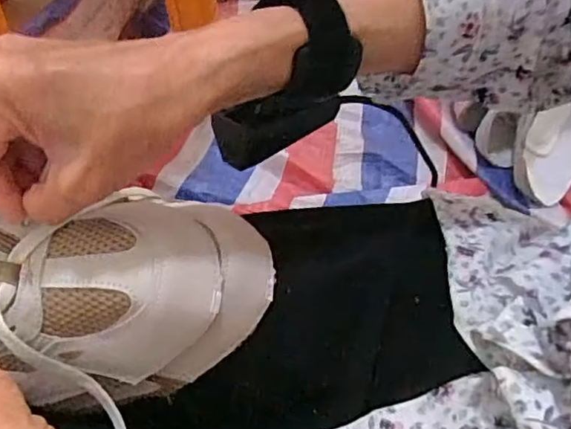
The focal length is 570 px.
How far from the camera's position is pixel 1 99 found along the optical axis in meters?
0.209

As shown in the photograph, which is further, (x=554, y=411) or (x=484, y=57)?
(x=484, y=57)

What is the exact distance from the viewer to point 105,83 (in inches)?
8.66

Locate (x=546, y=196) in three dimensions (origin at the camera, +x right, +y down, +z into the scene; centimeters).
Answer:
(34.5, -2.7, 85.9)

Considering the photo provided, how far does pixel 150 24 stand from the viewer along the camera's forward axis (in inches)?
34.42

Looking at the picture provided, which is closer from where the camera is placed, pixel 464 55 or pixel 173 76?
pixel 173 76

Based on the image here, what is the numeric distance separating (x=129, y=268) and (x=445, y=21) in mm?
188

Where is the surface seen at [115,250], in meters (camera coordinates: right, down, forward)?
(-0.082, 0.018, 0.264)

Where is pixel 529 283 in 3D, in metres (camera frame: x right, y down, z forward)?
(0.102, 0.029, 0.276)

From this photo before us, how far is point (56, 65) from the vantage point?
215mm

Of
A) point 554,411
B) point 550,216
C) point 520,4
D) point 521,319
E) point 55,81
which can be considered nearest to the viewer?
point 55,81

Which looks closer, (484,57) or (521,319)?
(521,319)

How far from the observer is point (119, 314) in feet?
0.871

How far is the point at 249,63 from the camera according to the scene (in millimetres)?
238

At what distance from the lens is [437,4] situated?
277mm

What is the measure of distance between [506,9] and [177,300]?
0.209 meters

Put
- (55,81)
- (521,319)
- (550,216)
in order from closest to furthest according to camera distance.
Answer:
(55,81), (521,319), (550,216)

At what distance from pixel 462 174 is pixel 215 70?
0.639 metres

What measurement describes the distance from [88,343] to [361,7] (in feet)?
0.670

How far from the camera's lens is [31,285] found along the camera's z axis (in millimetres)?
262

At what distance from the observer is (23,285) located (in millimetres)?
262

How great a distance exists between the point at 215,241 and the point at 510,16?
180 millimetres

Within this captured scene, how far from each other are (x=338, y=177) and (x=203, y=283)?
55.0cm
